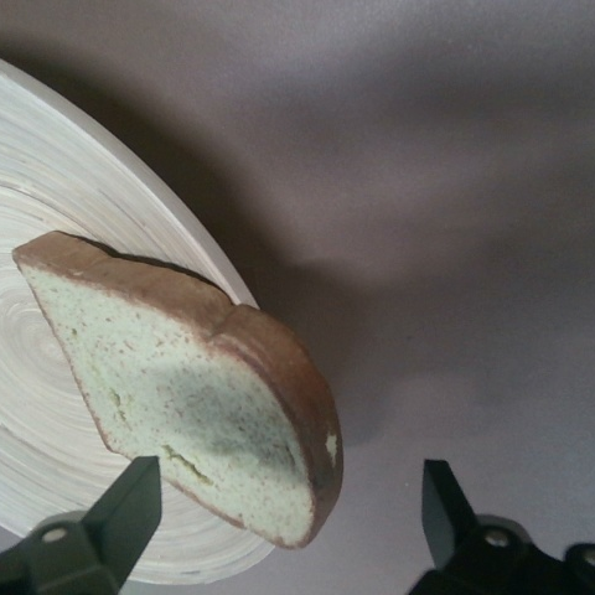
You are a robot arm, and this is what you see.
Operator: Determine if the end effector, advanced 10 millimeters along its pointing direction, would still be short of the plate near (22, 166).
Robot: Yep.
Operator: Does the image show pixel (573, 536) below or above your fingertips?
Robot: Pixel (573, 536) appears below the fingertips in the image.
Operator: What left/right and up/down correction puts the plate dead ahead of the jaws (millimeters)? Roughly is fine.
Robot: 106 millimeters left, then 108 millimeters up.
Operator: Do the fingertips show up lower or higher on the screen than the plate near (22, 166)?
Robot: In the shot, the fingertips appear lower than the plate near (22, 166).
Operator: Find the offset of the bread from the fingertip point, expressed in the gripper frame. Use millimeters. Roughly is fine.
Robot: 33 millimeters left, then 32 millimeters up, then 1 millimeter forward.
